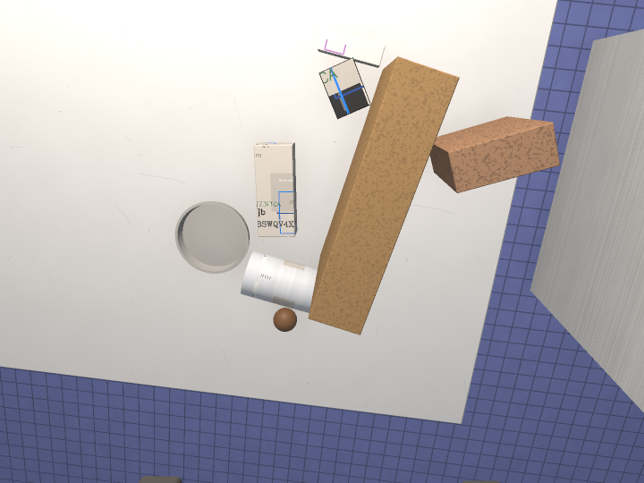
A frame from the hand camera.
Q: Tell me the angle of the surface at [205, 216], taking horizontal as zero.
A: 0°
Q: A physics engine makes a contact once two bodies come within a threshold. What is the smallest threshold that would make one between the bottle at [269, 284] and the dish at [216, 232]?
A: 0.8 centimetres
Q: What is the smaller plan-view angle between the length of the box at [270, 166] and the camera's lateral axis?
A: 89°
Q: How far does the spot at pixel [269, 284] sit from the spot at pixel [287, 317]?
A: 6.7 centimetres
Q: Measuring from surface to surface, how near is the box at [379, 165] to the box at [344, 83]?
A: 0.6 centimetres
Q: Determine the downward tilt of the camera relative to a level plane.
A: 73°
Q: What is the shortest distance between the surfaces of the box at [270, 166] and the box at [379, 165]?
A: 3.9 centimetres
